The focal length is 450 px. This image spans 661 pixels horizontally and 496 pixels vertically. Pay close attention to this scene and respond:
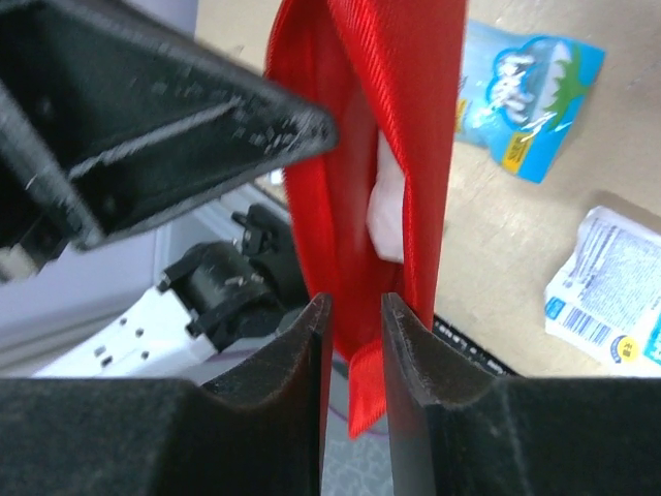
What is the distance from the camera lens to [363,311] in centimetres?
19.2

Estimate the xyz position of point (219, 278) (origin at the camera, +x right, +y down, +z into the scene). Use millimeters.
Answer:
(-90, 25, 375)

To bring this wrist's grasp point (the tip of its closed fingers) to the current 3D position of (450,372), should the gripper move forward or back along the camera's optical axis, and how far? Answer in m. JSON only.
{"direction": "back", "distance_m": 0.069}

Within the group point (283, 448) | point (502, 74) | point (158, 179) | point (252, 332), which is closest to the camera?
point (283, 448)

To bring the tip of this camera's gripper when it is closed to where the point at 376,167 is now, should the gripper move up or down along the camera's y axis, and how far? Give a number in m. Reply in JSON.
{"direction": "up", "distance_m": 0.051}

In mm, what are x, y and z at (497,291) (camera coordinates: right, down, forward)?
(133, 35, 349)

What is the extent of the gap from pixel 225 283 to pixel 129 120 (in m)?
0.252

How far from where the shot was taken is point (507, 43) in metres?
0.294

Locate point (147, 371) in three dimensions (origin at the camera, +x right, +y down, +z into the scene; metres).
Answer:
(-0.139, 0.094, 0.349)

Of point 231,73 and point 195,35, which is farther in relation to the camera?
point 195,35

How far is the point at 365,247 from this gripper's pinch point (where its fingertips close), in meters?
0.047

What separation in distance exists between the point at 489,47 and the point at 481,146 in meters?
0.068

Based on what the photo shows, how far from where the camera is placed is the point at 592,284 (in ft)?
0.929

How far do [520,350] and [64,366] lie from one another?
350mm

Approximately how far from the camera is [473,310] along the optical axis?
0.368 metres

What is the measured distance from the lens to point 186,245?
25.91 inches

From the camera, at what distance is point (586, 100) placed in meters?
0.277

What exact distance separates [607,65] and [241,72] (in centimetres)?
24.5

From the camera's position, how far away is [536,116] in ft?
0.936

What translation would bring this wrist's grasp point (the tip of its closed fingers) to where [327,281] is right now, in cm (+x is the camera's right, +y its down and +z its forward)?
(-1.0, -0.4, 2.9)

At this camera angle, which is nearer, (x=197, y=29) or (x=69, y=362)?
(x=69, y=362)

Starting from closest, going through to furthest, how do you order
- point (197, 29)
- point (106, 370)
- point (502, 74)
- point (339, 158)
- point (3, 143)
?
point (3, 143), point (339, 158), point (502, 74), point (106, 370), point (197, 29)

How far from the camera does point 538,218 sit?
314mm

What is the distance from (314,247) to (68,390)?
139mm

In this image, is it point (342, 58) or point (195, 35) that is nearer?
point (342, 58)

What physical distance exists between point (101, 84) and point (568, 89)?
0.866 feet

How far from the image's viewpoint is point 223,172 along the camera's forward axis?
146mm
